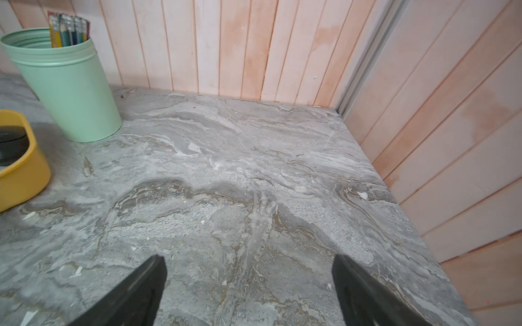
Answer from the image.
Tell me the sideways distance I'd have to cover to line up with the green pencil cup. Report lengths in cm. Reply in plain English.
Roughly 29.6 cm left for the green pencil cup.
Tell me whether the jaws would still fall short of the green pencil cup once pushed 30 cm along their axis. Reply YES or NO.
NO.
In the camera on the hand, the green pencil cup is how much up or down from the gripper center line in cm? Reply in plain English.
Looks like 7.6 cm up.
